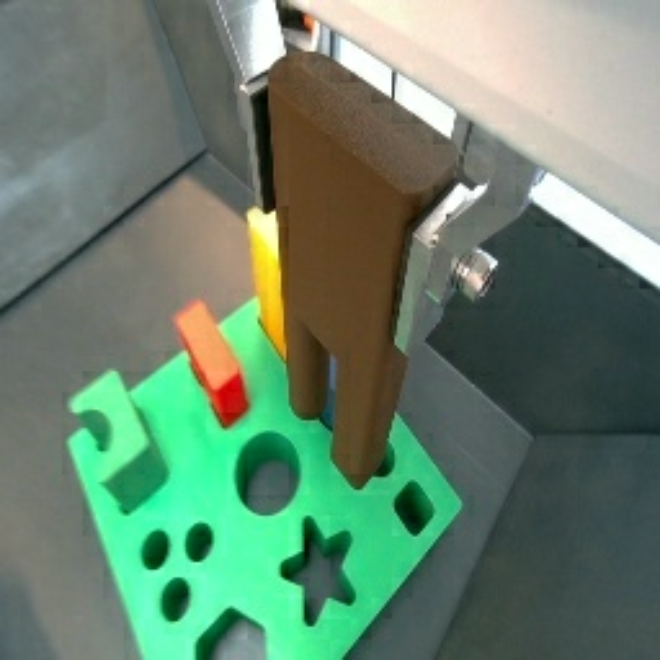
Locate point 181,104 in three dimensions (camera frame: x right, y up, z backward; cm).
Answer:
(-19.2, 23.1, -54.5)

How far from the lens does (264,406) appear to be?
1.138 feet

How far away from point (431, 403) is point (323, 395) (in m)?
0.212

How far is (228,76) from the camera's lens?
1.599 feet

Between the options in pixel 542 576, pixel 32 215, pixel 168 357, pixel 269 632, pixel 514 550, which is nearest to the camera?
pixel 269 632

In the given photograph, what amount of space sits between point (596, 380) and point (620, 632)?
0.485ft

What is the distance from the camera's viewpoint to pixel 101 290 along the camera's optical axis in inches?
18.05

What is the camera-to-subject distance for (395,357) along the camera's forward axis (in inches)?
5.94

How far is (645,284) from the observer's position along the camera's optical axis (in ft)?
0.952

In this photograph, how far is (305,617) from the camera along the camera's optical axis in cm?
31.9

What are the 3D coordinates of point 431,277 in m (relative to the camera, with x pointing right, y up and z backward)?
(0.030, 0.011, -0.109)

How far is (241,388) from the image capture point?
319mm

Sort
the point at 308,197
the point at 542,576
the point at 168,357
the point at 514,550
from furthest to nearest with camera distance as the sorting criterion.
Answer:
the point at 168,357
the point at 514,550
the point at 542,576
the point at 308,197

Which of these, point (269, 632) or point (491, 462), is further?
point (491, 462)

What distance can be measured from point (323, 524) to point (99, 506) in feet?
0.567

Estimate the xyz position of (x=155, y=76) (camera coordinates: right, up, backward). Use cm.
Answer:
(-22.0, 25.2, -52.7)

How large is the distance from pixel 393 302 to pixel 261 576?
8.78 inches

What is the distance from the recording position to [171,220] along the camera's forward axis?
50.9 centimetres

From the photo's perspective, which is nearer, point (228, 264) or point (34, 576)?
point (34, 576)

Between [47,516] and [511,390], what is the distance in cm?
43.6

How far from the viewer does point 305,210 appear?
0.139 m

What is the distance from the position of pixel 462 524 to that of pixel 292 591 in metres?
0.163

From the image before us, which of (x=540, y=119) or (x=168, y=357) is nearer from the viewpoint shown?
(x=540, y=119)
